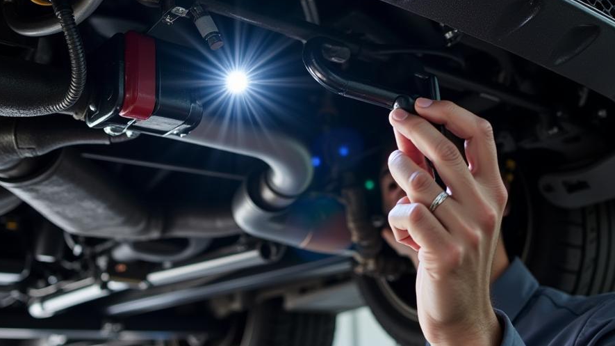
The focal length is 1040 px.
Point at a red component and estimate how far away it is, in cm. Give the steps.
Pixel: (139, 76)
Endpoints: (138, 120), (139, 33)
Span in pixels = sqrt((139 - 138)**2 + (120 - 33)**2) = 87 px
Real span ~ 10.8 cm
Distance from the camera = focal length * real span / span in pixels = 1040 * 10.8 / 87 = 129.1 cm
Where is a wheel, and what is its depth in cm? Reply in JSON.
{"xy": [541, 250], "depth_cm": 192.0}
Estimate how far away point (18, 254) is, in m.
2.341
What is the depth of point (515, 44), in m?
1.327
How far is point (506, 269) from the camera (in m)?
1.684
